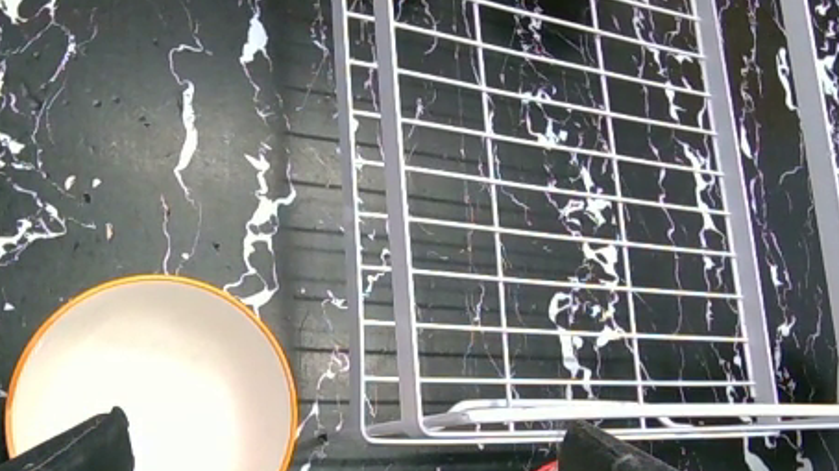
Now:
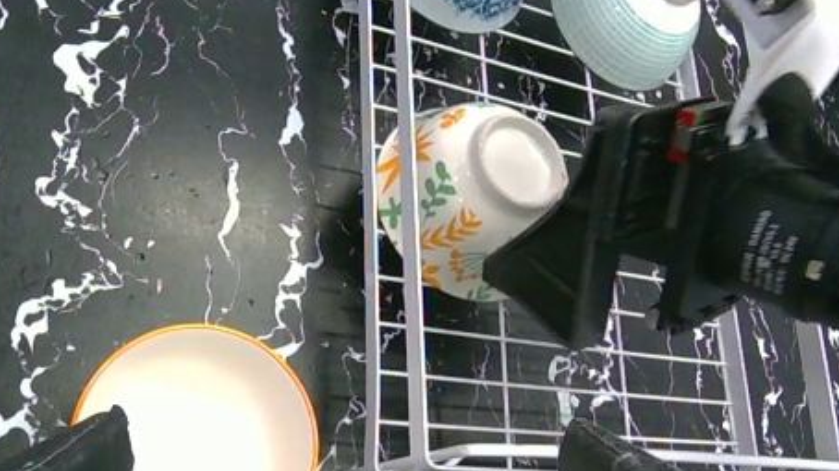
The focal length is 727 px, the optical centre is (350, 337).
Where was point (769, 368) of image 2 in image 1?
[782, 296]
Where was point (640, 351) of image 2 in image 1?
[648, 286]
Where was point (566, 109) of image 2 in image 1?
[564, 14]
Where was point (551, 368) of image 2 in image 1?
[552, 307]
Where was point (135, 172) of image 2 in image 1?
[74, 100]
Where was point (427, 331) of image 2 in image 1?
[416, 273]
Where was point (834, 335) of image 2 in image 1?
out of view
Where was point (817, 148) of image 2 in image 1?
moved
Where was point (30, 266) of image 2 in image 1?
out of view
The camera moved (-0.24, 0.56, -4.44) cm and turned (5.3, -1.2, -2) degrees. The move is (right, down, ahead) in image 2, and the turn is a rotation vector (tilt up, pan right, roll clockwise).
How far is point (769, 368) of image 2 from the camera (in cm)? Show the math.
In image 1: (782, 296)
Lens distortion: small
Corrected for the turn = (782, 296) rotated by (-5.3, 1.2, 2) degrees = (803, 379)
Disparity in x = 803 - 769 = 34 px
Pixels from centre = 803 - 350 = 453 px
Depth = (focal length * move right - pixels from centre * move ahead) / disparity = (727 * (-0.24) - 453 * (-4.44)) / 34 = (-174.48 - (-2011.32)) / 34 = 1836.84 / 34 = 54.0 cm
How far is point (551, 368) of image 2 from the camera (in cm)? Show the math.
In image 1: (552, 307)
Lens distortion: small
Corrected for the turn = (552, 307) rotated by (-5.3, 1.2, 2) degrees = (568, 382)
Disparity in x = 568 - 551 = 17 px
Pixels from centre = 568 - 350 = 218 px
Depth = (focal length * move right - pixels from centre * move ahead) / disparity = (727 * (-0.24) - 218 * (-4.44)) / 17 = (-174.48 - (-967.92)) / 17 = 793.44 / 17 = 46.7 cm
